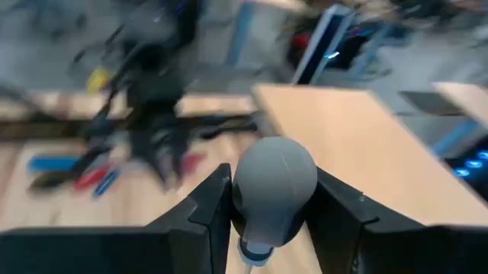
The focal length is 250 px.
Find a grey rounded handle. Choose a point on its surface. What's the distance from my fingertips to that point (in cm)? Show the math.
Where the fingertips would meet: at (266, 177), depth ≈ 10.9 cm
Grey rounded handle: at (276, 183), depth ≈ 8.0 cm
Ahead = object depth - fingertip depth = 8.0 - 10.9 = -2.9 cm
Right of the fingertips ≈ 0.0 cm
Down from the fingertips ≈ -0.3 cm
Total distance = sqrt(ahead^2 + right^2 + down^2) = sqrt((-2.9)^2 + 0.0^2 + (-0.3)^2) = 2.9 cm
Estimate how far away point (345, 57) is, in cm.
311.9
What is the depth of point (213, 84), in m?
2.186
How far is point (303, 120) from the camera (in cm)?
97.5
